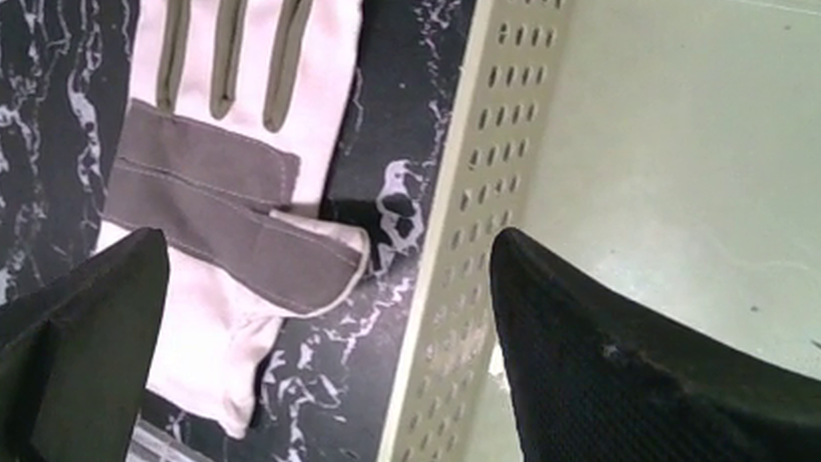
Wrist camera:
Would lifting the basket at (724, 112) straight up in the picture leave it on the right side of the image?
A. yes
B. no
Answer: A. yes
Of left or right, which half of the picture contains the glove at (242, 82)?
A. left
B. right
Answer: A. left
Quick one, camera's view: which side of the glove is closer to the gripper, right or left?
A. left
B. right
Answer: B. right
